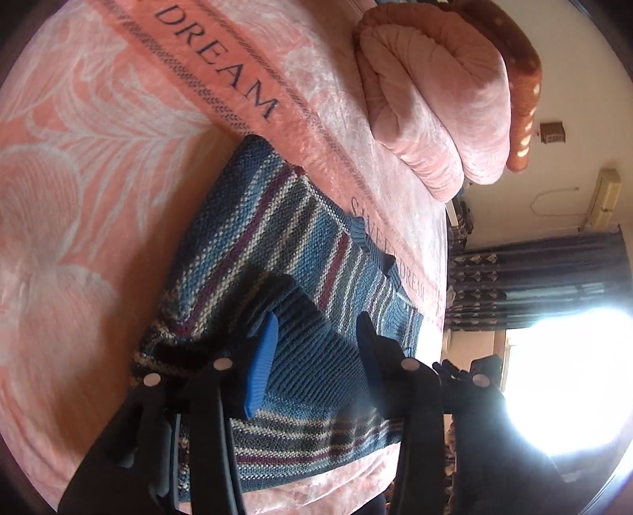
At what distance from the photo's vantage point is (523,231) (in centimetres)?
204.8

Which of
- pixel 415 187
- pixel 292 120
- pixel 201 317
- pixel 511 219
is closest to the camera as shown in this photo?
pixel 201 317

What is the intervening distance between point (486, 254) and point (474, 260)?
0.159 meters

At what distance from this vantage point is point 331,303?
25.4 centimetres

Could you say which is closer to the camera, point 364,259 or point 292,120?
point 292,120

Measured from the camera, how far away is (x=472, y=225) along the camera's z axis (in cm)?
221.1

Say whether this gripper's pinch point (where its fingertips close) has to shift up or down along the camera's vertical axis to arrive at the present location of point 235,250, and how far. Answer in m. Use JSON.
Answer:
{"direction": "up", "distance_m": 0.042}

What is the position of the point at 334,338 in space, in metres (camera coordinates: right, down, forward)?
(0.017, 0.082, 0.241)

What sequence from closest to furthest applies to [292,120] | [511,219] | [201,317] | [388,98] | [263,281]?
[201,317], [263,281], [292,120], [388,98], [511,219]

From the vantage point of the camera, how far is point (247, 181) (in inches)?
7.24

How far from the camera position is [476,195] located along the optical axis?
1.931 m

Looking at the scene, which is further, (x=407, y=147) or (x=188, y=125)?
(x=407, y=147)

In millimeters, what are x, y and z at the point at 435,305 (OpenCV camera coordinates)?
(396, 153, 744)

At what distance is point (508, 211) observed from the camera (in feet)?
6.331

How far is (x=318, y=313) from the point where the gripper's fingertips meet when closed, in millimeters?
89

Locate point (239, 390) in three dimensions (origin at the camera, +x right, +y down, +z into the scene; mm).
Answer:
(-27, 45, 72)

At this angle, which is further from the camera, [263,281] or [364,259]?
[364,259]

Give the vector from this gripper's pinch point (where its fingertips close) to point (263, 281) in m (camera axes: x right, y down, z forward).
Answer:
(-0.044, -0.017, 0.061)

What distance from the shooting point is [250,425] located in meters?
0.164

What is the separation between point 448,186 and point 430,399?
784 millimetres

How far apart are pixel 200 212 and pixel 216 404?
0.445ft

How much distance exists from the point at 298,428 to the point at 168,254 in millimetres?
206

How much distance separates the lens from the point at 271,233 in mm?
204

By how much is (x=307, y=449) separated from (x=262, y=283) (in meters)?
0.201

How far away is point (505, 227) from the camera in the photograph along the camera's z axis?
2.126 metres

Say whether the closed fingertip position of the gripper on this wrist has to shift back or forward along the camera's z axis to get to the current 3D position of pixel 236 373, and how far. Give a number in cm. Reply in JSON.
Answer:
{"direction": "back", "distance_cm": 5.2}

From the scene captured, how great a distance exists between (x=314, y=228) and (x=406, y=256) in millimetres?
349
